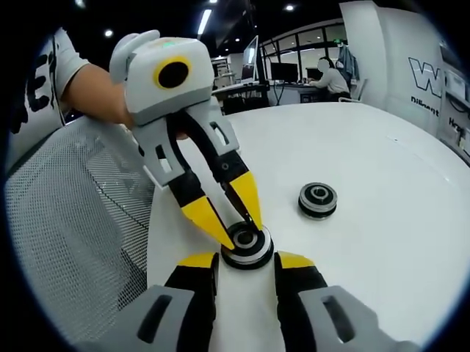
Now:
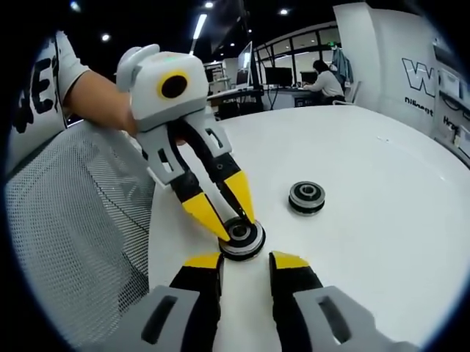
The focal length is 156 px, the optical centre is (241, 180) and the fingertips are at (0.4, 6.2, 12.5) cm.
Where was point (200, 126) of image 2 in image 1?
[203, 119]
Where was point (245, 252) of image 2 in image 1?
[251, 262]
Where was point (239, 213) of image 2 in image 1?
[246, 218]
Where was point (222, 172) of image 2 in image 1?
[227, 173]
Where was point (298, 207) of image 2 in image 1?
[308, 211]
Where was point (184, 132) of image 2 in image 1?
[186, 125]
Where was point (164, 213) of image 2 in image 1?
[164, 215]
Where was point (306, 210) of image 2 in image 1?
[317, 215]
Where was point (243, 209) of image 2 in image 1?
[250, 214]
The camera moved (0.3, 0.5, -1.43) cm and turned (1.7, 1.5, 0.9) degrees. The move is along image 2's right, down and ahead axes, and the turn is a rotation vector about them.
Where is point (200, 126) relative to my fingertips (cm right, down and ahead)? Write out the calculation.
Match in image 1: (203, 119)
Lens distortion: small
Corrected for the turn = (203, 119) rotated by (-1.7, -1.5, -0.9) degrees = (198, 125)
Parallax in x = 198 - 200 = -2 px, too small to triangulate
Depth by eye: about 14.1 cm
Right of the camera: about -4.1 cm
Down from the camera: about -5.2 cm
Offset = (right, down, depth) - fingertips = (-4.1, -5.2, 14.1) - (0.4, 6.2, 12.5) = (-4.5, -11.4, 1.6) cm
Would closing now pinch that exact spot? no
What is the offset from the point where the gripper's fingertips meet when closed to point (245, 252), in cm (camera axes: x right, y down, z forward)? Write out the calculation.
Match in image 1: (251, 262)
Lens distortion: too large to triangulate
Depth by eye: about 12.4 cm
Right of the camera: about 0.3 cm
Down from the camera: about 6.3 cm
Offset = (right, down, depth) - fingertips = (0.3, 6.3, 12.4) - (0.4, 6.2, 12.5) = (-0.1, 0.1, -0.1) cm
Would closing now pinch that exact spot? yes
